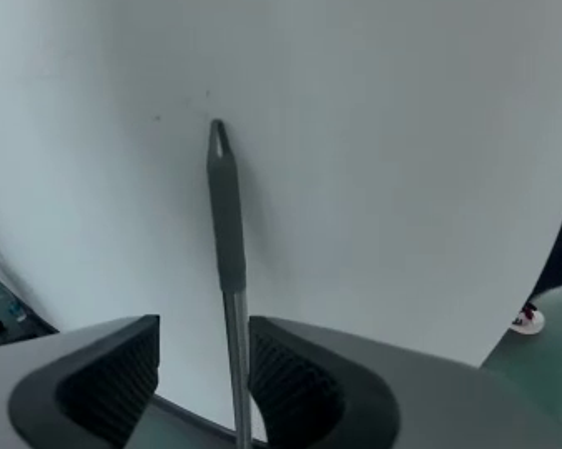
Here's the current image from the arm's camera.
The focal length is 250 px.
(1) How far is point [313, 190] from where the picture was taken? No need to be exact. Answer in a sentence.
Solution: The camera is separated from point [313, 190] by 0.17 metres.
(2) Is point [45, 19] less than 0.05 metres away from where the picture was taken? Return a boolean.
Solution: False
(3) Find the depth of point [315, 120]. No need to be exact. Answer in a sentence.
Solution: From where the picture was taken, point [315, 120] is about 0.14 metres away.
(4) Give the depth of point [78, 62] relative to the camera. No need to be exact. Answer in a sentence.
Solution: Along the camera's viewing axis, point [78, 62] is 0.14 metres out.
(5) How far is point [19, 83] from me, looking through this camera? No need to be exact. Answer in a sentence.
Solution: Point [19, 83] has a depth from the camera of 0.16 metres.
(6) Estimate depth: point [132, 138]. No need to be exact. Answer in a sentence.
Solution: The distance between the lens and point [132, 138] is 0.17 metres.
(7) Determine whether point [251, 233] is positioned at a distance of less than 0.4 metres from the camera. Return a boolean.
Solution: True
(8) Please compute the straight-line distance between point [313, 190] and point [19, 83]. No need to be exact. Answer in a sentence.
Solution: The 3D distance between point [313, 190] and point [19, 83] comes to 0.35 metres.
